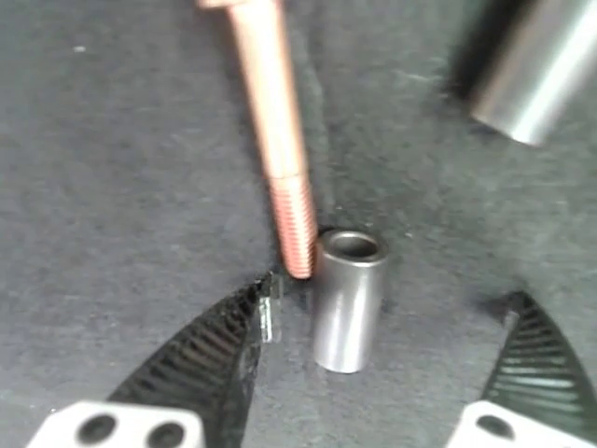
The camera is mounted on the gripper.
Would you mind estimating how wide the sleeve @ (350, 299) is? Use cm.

1.9 centimeters

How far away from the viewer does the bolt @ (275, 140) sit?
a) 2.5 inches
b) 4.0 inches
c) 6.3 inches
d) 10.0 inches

b)

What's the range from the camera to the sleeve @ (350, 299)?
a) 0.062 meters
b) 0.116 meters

b)

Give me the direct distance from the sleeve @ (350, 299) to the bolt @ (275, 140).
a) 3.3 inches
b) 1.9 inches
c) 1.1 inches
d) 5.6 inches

b)

